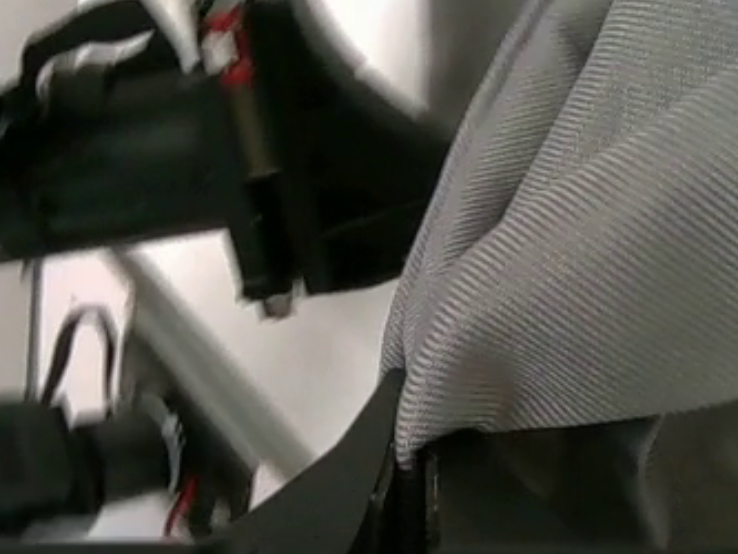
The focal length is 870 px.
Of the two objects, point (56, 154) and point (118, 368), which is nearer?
point (56, 154)

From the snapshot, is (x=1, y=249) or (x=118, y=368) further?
(x=118, y=368)

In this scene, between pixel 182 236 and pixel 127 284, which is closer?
pixel 182 236

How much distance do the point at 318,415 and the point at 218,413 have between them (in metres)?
0.12

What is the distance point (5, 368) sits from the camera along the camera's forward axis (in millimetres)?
895

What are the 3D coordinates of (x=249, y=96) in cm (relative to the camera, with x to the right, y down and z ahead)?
(-3.5, -5.3, 26.0)

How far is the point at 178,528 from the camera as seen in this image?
0.60 m

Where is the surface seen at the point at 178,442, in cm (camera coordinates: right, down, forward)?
(-12.5, 10.9, 58.2)

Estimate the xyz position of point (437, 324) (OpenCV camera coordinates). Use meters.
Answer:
(0.009, 0.006, 0.114)

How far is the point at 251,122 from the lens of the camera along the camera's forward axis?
10.36 inches

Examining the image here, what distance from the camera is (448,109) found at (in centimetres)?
34.0

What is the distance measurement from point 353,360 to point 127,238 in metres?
0.16

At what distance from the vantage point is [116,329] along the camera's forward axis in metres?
0.67

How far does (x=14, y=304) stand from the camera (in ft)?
2.85

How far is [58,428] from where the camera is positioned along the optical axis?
539 mm

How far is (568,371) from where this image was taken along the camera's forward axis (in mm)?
115

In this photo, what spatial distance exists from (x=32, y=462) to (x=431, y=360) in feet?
1.53

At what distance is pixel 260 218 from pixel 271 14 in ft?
0.20

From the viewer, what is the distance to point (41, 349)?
84.8 centimetres

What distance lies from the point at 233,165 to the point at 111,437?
1.136 ft

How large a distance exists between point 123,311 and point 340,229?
1.361 feet
